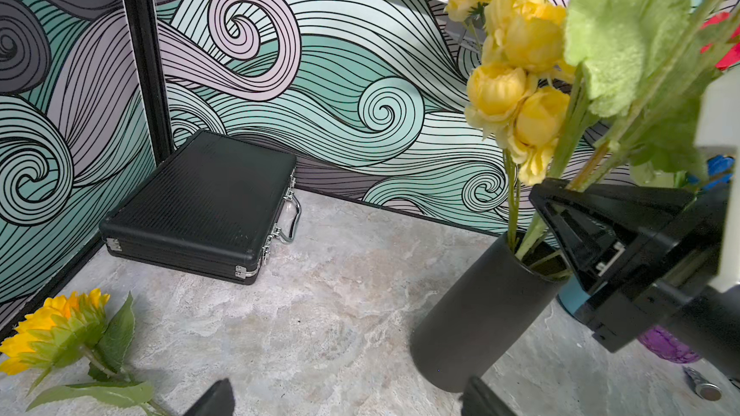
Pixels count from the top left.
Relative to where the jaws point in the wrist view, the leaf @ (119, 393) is 17.8 cm down.
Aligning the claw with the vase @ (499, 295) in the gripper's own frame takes 15.9 cm to the right and 11.1 cm down.
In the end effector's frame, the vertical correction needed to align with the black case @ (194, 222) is 9.8 cm down.
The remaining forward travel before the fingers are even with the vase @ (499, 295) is 17.4 cm.
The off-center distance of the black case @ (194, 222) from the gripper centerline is 22.0 cm to the left.
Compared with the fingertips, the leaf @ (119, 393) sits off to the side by 22.2 cm to the left.
